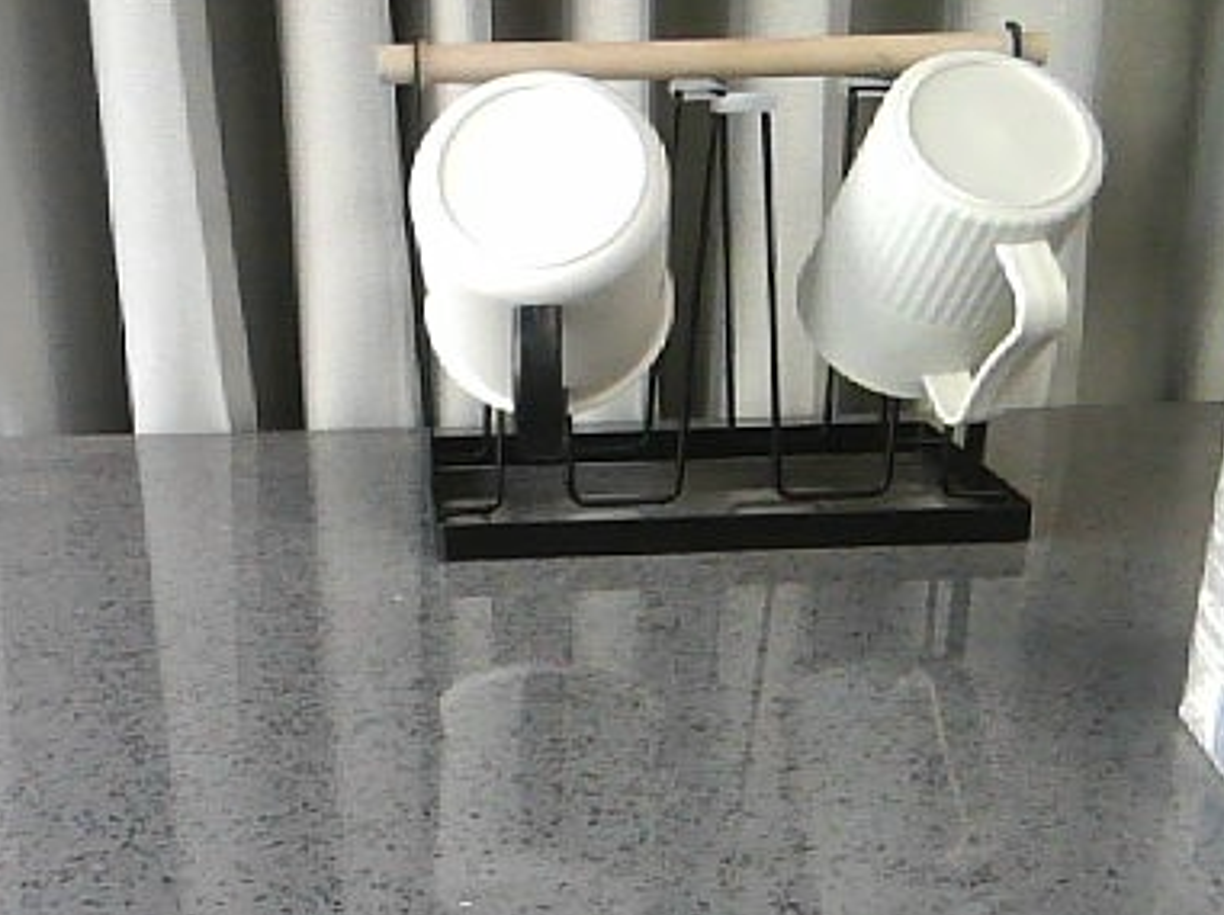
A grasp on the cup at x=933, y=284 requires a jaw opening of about 3 in.
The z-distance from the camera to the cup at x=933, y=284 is 21 in.
